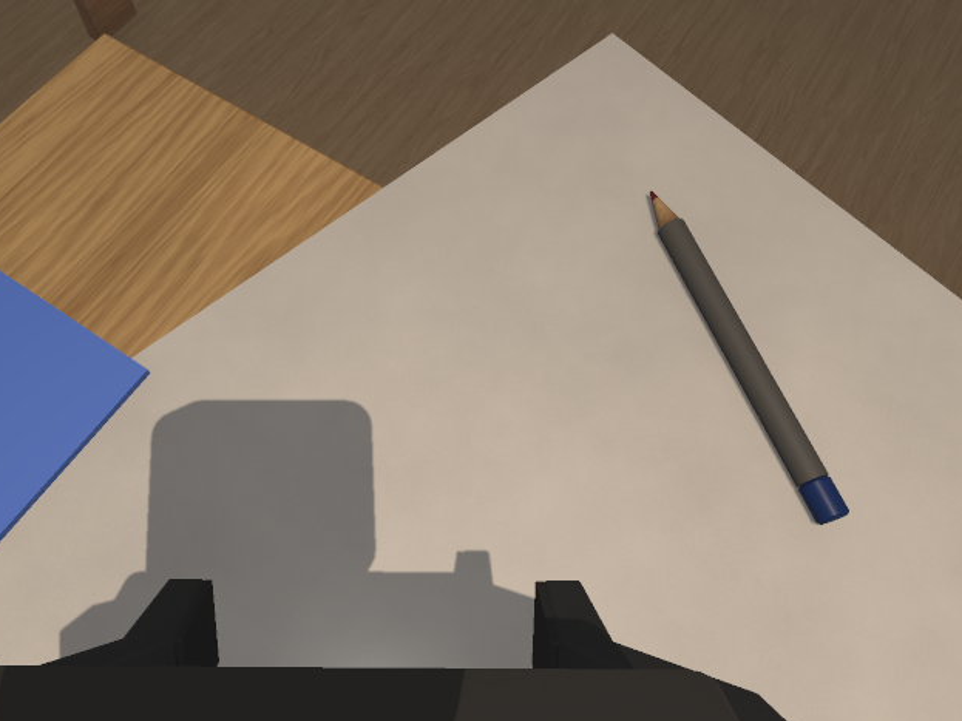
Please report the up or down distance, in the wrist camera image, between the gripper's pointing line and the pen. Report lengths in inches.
up: 0.5

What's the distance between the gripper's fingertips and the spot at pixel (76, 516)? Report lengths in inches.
5.7

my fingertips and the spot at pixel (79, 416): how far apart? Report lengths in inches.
6.3

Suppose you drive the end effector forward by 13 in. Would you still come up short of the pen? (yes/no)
no

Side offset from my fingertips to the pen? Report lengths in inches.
right: 4.8

